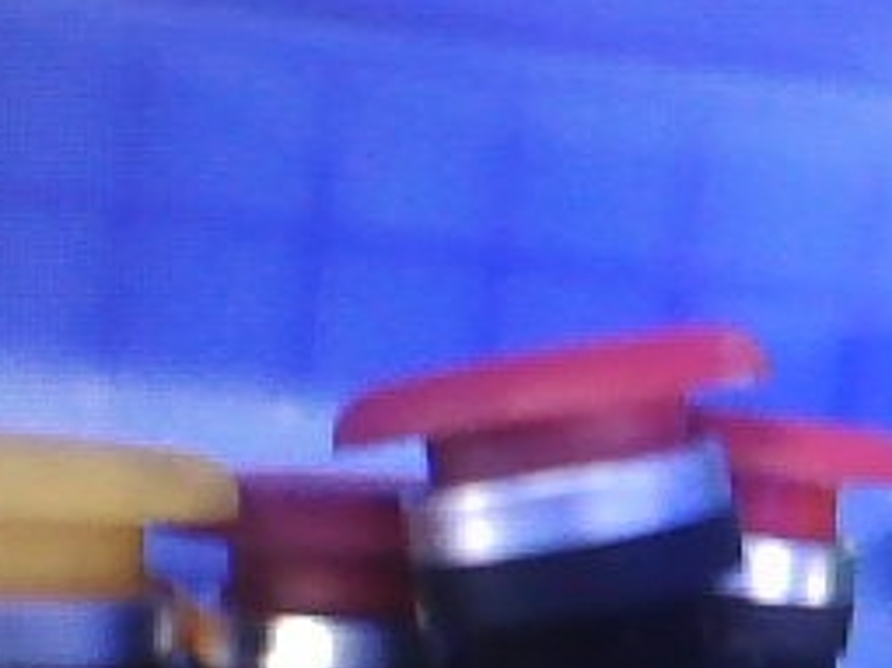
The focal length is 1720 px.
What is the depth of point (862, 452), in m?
0.156
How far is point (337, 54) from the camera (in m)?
0.190
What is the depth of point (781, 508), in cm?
15.9
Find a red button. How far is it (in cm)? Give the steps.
Pixel: (585, 403)
Edge pixels: (337, 443), (765, 374)
Size in pixels = sqrt((765 - 337)**2 + (443 - 374)**2) = 434 px
Real size ~ 3.4 cm
Distance from the camera = focal length * real size / size in pixels = 1720 * 3.4 / 434 = 13.5 cm
